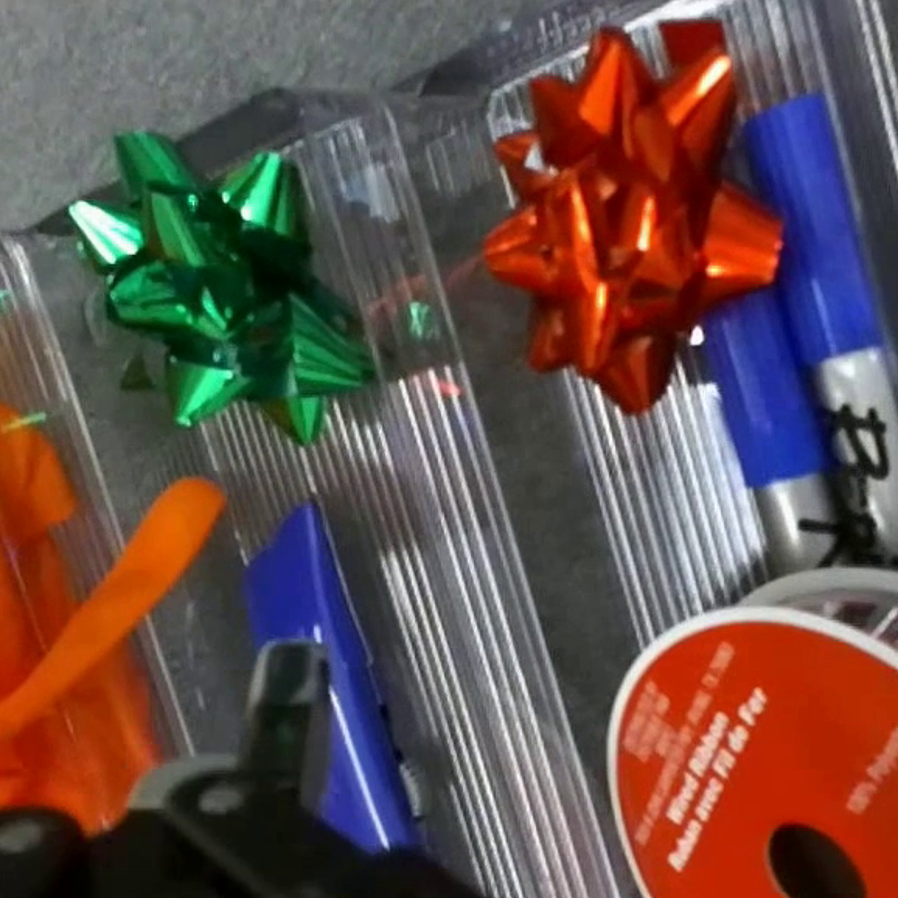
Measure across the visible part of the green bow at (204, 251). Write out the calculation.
True span ≈ 6.0 cm
Edges: (156, 134), (276, 424)
Span in pixels = sqrt((276 - 156)^2 + (424 - 134)^2) = 314 px
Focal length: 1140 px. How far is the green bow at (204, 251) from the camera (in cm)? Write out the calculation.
Depth = focal length * true span / span in pixels = 1140 * 6.0 / 314 = 21.8 cm
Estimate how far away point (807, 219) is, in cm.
20.0
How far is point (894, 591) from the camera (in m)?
0.202
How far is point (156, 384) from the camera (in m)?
0.242
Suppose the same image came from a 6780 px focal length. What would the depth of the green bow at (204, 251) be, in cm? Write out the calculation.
Depth = focal length * true span / span in pixels = 6780 * 6.0 / 314 = 129.6 cm
